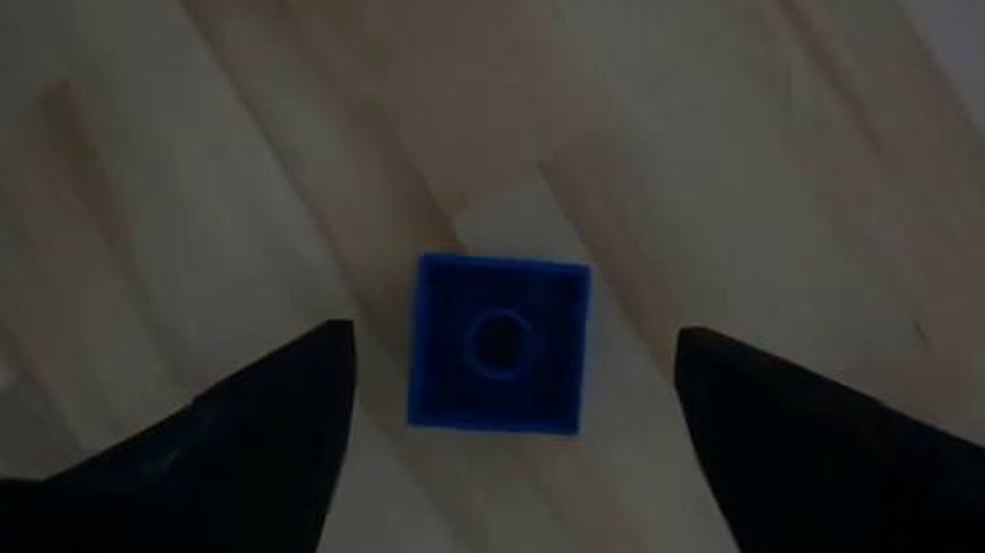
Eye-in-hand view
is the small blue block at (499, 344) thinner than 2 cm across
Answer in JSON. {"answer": false}
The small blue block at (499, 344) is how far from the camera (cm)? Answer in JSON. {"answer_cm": 12}
